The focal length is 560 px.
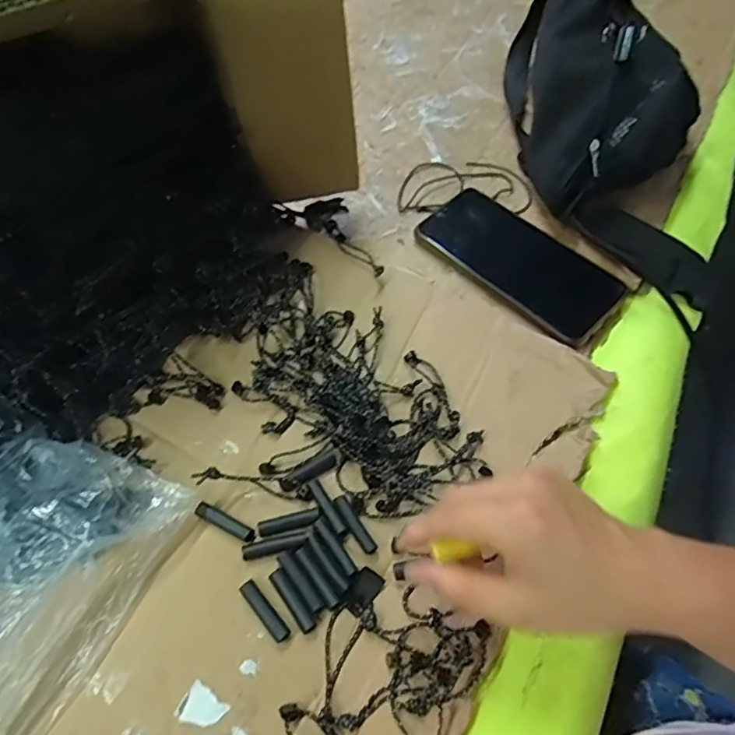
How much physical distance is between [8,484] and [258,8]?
31.8 centimetres

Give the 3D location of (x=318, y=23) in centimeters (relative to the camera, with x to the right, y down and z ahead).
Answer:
(-3.1, -21.8, 35.6)

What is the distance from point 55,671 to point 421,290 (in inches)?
13.25

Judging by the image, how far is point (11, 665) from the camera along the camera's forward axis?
0.29 meters

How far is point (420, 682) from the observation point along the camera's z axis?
0.29 m

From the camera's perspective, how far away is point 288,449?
36.2 cm

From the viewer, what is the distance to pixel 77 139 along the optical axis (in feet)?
1.17

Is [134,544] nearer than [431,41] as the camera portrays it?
Yes

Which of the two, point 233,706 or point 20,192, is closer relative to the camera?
point 233,706

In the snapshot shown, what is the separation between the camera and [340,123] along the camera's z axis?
0.42 m

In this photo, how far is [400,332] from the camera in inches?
16.60

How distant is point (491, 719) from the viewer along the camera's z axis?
0.30 m

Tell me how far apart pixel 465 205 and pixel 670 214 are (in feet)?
0.60

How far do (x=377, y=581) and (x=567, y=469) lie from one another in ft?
0.45

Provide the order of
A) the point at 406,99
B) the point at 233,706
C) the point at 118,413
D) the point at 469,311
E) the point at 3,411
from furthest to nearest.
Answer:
the point at 406,99 → the point at 469,311 → the point at 118,413 → the point at 3,411 → the point at 233,706

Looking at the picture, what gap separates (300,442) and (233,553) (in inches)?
3.08

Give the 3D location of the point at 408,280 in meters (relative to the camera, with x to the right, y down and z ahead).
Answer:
(0.033, -0.069, 0.449)

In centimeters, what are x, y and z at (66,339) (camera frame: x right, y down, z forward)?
(-19.9, -1.9, 37.1)

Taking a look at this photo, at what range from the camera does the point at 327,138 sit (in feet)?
1.41

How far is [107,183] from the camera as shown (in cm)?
37.1

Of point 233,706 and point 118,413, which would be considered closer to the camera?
point 233,706

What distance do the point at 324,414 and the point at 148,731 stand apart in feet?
0.64

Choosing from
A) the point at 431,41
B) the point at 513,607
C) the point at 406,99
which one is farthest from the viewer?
the point at 431,41
